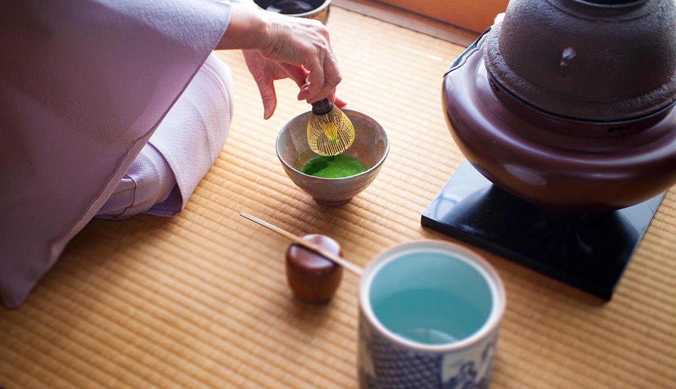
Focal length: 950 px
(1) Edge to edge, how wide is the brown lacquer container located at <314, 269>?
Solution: Around 6.2 centimeters
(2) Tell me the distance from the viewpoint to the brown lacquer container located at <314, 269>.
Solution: Around 105.0 centimeters
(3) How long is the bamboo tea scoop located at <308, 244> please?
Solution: Around 14.9 centimeters
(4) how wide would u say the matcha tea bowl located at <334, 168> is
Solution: Around 12.2 centimeters
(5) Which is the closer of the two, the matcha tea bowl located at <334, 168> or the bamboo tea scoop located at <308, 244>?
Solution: The bamboo tea scoop
